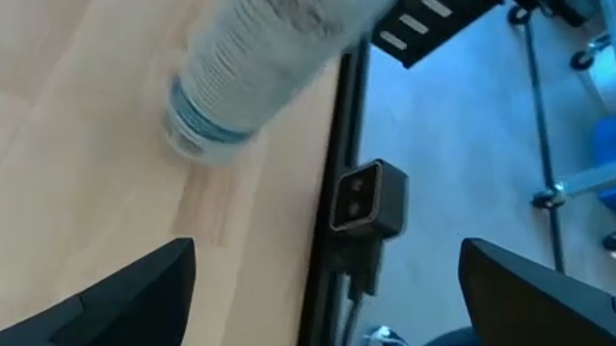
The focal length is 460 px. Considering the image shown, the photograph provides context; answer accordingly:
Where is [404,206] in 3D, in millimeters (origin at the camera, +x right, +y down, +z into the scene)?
(61, 22, 297)

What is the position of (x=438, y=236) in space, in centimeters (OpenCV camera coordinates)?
(45.2, 22.2, 161.9)

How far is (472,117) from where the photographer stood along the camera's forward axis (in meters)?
2.02

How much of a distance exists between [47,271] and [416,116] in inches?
65.81

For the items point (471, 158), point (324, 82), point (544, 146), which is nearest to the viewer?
point (324, 82)

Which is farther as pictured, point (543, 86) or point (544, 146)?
point (543, 86)

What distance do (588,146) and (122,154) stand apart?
2.81 metres

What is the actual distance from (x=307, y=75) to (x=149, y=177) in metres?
0.13

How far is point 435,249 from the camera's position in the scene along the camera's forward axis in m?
1.59

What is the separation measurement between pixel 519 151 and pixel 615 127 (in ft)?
2.62

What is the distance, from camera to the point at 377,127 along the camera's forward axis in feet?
5.32

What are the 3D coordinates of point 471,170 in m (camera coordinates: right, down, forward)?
(0.651, -0.011, 1.872)

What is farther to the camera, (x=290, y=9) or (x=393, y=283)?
(x=393, y=283)

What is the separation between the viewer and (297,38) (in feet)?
0.57

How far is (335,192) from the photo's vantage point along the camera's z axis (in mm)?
320

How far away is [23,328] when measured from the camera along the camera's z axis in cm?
6.1

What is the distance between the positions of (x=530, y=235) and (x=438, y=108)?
0.66 m

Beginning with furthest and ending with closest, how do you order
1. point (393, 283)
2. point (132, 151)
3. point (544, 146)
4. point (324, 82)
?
point (544, 146) > point (393, 283) > point (324, 82) > point (132, 151)

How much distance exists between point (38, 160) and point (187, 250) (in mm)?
182

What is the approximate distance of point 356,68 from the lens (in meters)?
0.41

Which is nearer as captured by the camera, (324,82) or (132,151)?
(132,151)

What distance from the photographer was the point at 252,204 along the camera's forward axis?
0.30 meters

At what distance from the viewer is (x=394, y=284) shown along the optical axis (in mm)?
1425
